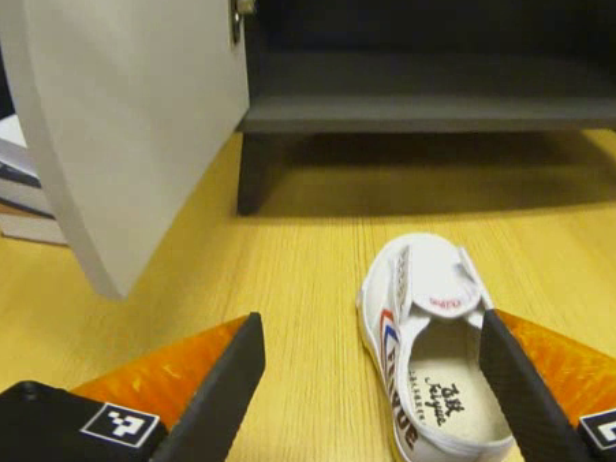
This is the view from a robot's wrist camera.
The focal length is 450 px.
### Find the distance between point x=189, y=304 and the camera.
about 401 millimeters

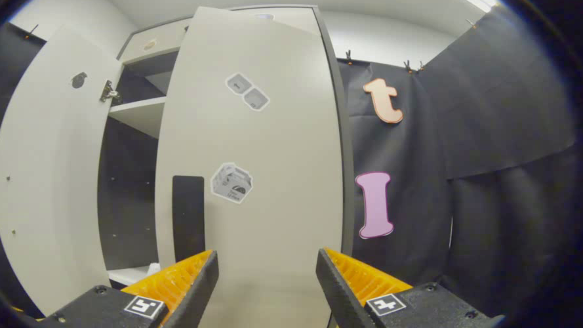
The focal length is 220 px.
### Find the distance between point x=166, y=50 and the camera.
about 355 millimeters

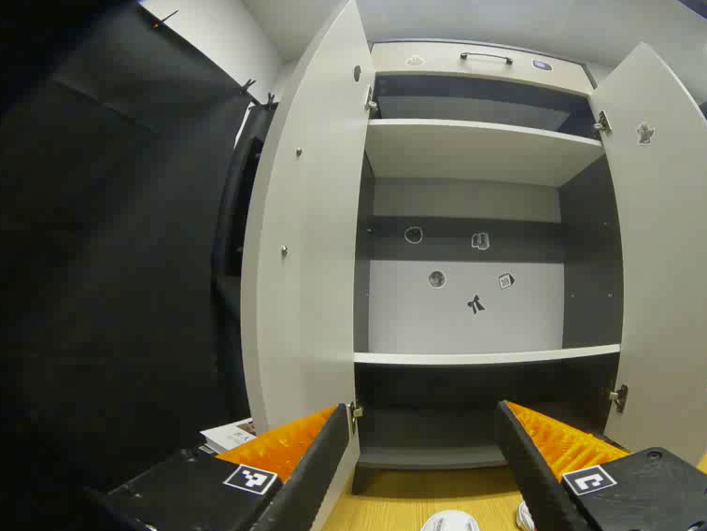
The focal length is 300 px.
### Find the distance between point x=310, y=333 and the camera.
about 320 millimeters

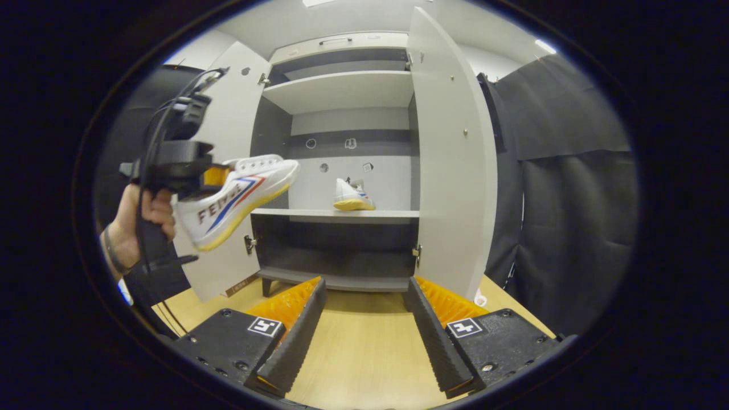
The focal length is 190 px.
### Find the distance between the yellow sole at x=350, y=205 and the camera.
about 403 millimeters

